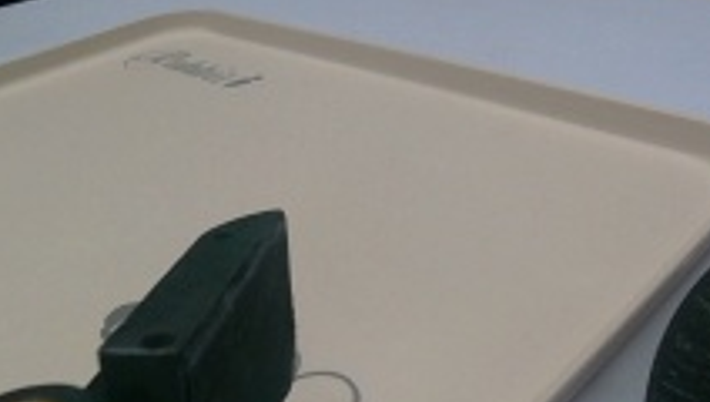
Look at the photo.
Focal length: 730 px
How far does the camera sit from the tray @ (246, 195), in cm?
Approx. 27.7 cm
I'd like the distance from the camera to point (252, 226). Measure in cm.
Approx. 9.4 cm
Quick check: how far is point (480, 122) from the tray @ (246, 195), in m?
Approx. 0.099 m
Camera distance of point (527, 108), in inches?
Approx. 11.8 in
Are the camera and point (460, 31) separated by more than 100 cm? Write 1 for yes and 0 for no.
0
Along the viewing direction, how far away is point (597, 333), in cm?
Approx. 17.1 cm
